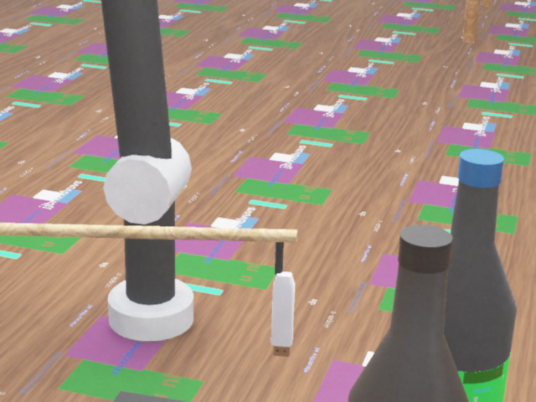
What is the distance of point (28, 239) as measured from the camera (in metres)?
1.251

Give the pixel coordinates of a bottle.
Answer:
[478, 282]

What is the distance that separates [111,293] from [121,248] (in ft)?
0.593

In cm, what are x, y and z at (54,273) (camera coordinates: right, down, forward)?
(-24.6, 8.3, 117.1)

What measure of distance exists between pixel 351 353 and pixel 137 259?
0.773 feet

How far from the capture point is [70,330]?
3.465 ft

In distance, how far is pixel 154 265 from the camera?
1022 mm

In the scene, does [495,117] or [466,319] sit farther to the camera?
[495,117]

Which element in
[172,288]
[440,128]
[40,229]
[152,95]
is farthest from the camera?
[440,128]

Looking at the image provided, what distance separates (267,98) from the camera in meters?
1.800

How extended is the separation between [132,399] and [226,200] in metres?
0.514

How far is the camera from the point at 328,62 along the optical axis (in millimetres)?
2027

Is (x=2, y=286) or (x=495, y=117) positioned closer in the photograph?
(x=2, y=286)

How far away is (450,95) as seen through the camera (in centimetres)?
185.0

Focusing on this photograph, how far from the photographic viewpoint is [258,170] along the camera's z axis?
4.865 ft

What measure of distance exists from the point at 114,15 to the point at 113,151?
2.055 feet

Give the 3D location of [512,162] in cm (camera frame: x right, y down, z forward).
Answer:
(37.0, -5.8, 154.1)

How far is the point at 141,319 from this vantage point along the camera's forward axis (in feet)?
3.360
